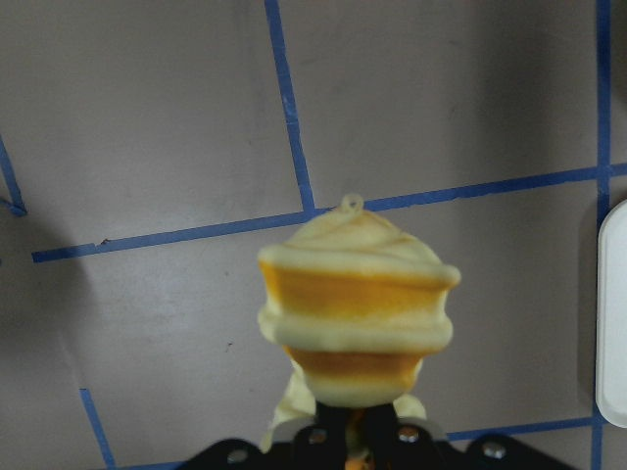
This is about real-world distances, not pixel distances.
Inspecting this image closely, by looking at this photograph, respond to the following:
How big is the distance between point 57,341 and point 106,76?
0.247m

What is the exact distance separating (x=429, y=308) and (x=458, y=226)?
0.272m

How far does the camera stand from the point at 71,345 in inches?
16.81

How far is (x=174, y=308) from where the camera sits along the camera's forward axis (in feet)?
1.354

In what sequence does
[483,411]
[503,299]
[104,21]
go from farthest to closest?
1. [483,411]
2. [503,299]
3. [104,21]

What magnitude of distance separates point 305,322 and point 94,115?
0.321m

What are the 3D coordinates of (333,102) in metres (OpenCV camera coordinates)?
(0.014, -0.104, 0.356)

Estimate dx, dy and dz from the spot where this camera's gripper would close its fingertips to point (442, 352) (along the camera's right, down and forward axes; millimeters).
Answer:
(104, 49, 255)

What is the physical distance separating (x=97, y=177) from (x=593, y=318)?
0.445 m

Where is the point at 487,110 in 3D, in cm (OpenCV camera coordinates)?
(13.3, -9.7, 35.3)

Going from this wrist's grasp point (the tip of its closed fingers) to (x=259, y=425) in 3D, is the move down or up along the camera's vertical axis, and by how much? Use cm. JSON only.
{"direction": "down", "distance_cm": 12.9}

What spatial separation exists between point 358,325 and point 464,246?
28.7cm

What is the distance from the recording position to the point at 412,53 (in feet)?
1.127

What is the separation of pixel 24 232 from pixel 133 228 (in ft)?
0.323

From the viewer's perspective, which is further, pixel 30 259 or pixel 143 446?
pixel 143 446

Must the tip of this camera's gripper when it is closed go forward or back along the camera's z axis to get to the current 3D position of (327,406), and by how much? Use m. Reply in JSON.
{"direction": "back", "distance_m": 0.028}

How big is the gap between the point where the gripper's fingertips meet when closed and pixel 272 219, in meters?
0.241

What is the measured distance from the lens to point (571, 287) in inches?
15.47

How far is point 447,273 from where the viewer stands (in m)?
0.126

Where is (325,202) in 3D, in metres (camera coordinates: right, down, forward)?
(0.008, -0.027, 0.379)

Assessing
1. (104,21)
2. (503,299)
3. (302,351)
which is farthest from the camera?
(503,299)

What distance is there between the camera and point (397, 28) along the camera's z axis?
339 millimetres

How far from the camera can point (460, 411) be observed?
17.06 inches

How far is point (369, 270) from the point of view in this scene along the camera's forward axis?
121 millimetres

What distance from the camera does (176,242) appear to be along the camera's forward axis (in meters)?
0.394

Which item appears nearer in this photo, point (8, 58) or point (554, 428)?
point (8, 58)
